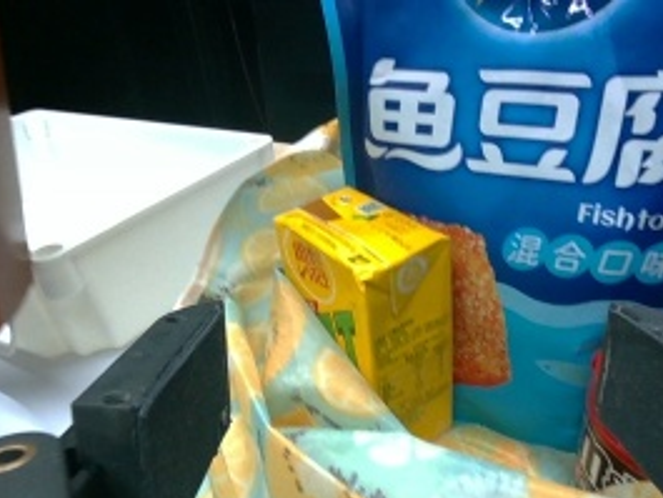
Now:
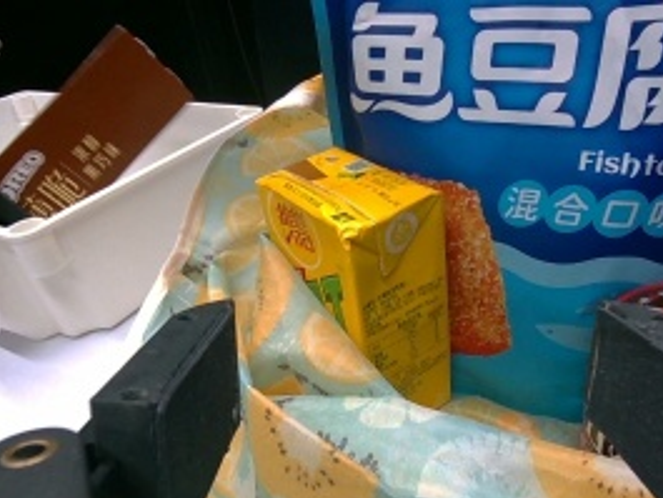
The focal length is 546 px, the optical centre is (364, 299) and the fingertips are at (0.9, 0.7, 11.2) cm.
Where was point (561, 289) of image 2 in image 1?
[559, 328]
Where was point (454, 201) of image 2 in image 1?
[460, 244]
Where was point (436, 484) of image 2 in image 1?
out of view
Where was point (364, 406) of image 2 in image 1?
[372, 441]
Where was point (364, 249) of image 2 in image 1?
[377, 289]
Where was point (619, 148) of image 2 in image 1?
[614, 202]
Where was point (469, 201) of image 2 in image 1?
[474, 245]
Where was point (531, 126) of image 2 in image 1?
[534, 179]
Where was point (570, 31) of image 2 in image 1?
[571, 96]
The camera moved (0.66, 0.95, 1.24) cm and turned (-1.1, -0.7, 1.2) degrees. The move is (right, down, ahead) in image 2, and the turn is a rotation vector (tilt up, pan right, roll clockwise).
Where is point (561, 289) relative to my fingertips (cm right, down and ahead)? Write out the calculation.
Same point in image 1: (559, 328)
Lens distortion: small, but the shift is too small to rely on once the turn is undone
Estimated depth ≈ 19.3 cm
Right of the camera = (x − centre x) × depth ÷ focal length = (561 − 364) × 19.3 ÷ 546 = 7.0 cm
Down from the camera = (y − centre y) × depth ÷ focal length = (289 − 299) × 19.3 ÷ 546 = -0.4 cm
Offset = (right, down, depth) − fingertips = (7.0, -0.4, 19.3) − (0.9, 0.7, 11.2) = (6.1, -1.1, 8.1) cm
Between the fingers? no
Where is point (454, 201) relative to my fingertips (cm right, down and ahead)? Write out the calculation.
Same point in image 1: (460, 244)
Lens distortion: small
Corrected for the turn = (460, 244) rotated by (1.1, 0.7, -1.2) degrees = (466, 231)
Shift in y = 231 − 201 = 30 px
Pixels from centre = 231 − 299 = -68 px
Depth = (focal length × move down − pixels from centre × move ahead) ÷ shift = (546 × 0.95 − (-68) × 1.24) ÷ 30 = (518.7 − (-84.32)) ÷ 30 = 603.02 ÷ 30 = 20.1 cm
Right of the camera = (x − centre x) × depth ÷ focal length = (454 − 364) × 20.1 ÷ 546 = 3.3 cm
Down from the camera = (y − centre y) × depth ÷ focal length = (201 − 299) × 20.1 ÷ 546 = -3.6 cm
Offset = (right, down, depth) − fingertips = (3.3, -3.6, 20.1) − (0.9, 0.7, 11.2) = (2.4, -4.3, 8.9) cm
Between the fingers? no
